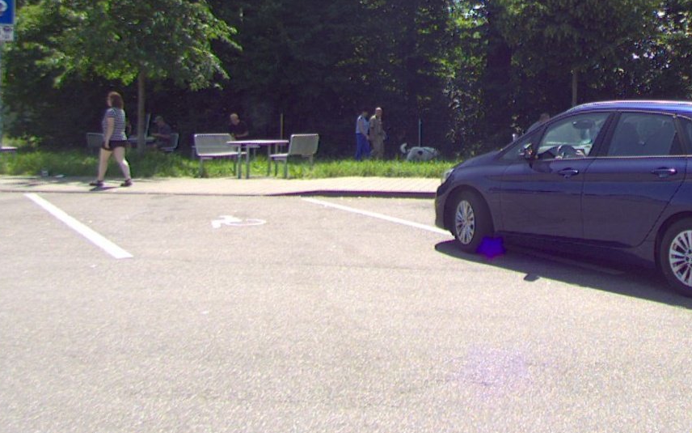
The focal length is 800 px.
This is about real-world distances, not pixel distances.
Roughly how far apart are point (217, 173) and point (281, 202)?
5.13m

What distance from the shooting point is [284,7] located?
2599cm

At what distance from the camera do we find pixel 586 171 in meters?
7.00

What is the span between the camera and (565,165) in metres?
7.26

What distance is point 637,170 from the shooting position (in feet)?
21.6

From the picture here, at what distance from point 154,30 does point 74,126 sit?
1533 centimetres

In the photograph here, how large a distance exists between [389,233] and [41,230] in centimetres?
410

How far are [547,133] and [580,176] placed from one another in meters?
0.68

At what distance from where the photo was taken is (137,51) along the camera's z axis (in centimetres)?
1805

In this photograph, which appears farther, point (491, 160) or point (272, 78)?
point (272, 78)

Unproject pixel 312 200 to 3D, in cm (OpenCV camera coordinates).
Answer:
(-49, -26, 1286)

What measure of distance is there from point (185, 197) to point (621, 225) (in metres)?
8.54

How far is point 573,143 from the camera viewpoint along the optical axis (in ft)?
25.5

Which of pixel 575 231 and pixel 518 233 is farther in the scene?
pixel 518 233

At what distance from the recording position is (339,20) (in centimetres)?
2739

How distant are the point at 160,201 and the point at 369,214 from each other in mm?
3518

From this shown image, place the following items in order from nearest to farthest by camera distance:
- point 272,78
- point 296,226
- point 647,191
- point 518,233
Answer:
point 647,191 < point 518,233 < point 296,226 < point 272,78

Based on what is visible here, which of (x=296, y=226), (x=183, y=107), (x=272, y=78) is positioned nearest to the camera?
(x=296, y=226)

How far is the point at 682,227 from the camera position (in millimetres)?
6285

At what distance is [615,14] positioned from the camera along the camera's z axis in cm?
1691

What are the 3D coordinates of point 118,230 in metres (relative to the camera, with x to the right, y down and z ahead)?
(-2.63, 0.12, 10.20)

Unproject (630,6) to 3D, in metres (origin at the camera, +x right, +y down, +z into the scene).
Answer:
(6.27, -4.40, 16.68)

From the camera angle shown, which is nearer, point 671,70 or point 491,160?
point 491,160
